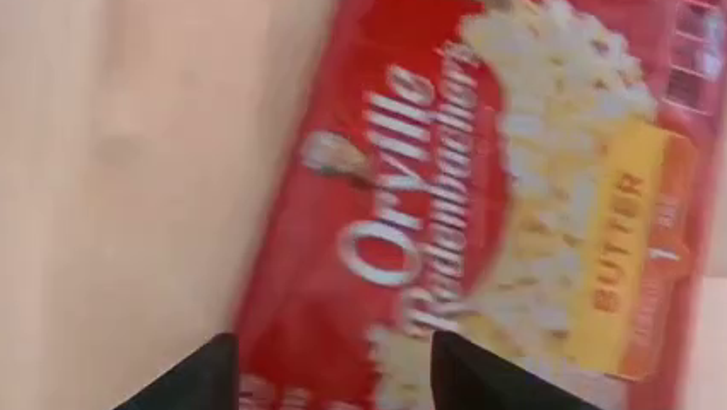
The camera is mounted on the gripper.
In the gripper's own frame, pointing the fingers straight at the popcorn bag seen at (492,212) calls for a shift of 1.4 inches right and 0.8 inches up.
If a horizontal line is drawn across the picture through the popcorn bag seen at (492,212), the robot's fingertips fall below it.
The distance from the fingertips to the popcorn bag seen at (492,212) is 2.0 inches.
